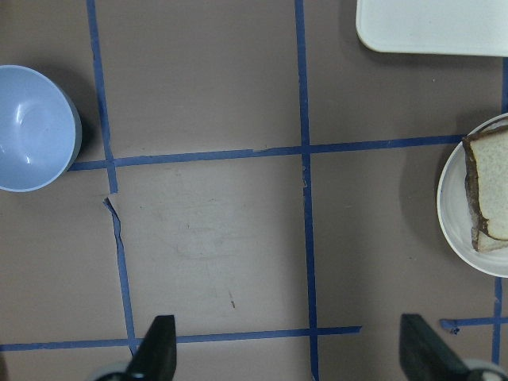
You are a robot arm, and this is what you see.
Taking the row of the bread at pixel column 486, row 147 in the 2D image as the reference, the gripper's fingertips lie below it.
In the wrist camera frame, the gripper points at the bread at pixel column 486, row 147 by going up.
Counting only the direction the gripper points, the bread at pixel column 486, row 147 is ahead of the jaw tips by 9.7 inches.
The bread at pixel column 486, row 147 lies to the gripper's right.
